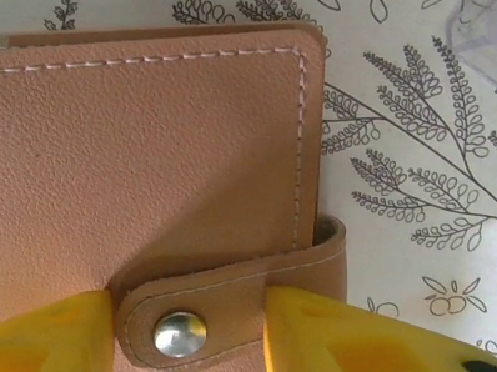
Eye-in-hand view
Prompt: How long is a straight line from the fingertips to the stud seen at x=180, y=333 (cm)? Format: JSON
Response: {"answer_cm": 1.1}

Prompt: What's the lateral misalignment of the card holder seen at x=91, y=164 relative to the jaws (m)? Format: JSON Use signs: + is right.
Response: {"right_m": -0.016}

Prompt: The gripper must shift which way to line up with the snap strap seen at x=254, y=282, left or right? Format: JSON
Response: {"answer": "right"}

